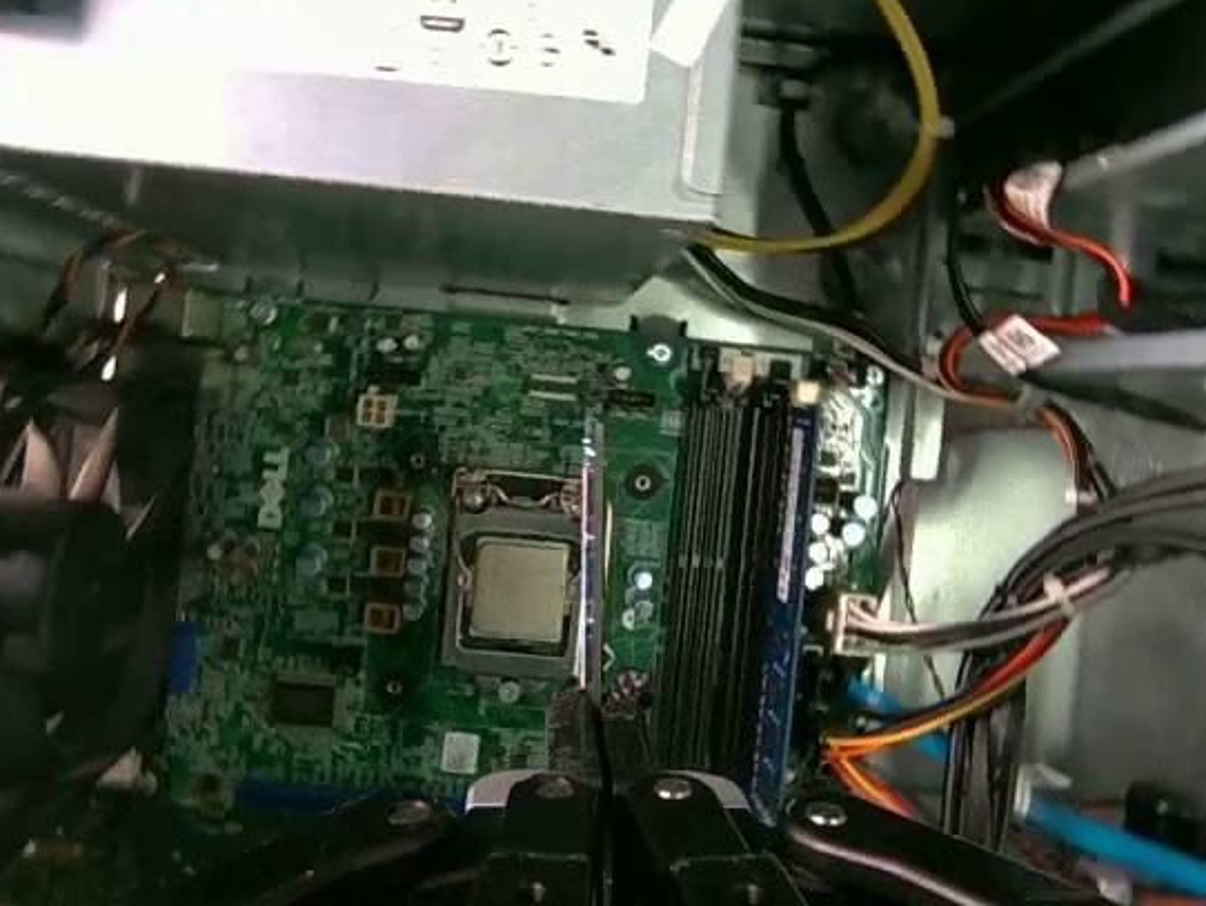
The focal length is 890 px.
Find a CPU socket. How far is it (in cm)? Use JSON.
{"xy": [512, 593], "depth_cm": 28.6}
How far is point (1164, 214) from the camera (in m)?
0.25
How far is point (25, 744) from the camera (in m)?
0.18
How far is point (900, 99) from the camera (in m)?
0.31
